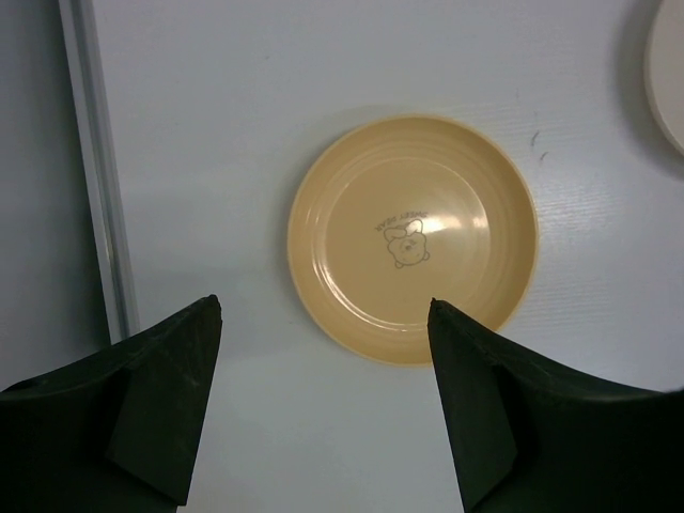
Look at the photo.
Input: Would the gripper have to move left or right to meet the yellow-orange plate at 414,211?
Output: right
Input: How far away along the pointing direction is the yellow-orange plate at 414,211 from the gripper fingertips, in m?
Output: 0.169
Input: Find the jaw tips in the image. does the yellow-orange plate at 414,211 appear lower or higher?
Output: higher
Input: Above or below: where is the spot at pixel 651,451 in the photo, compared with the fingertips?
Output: below
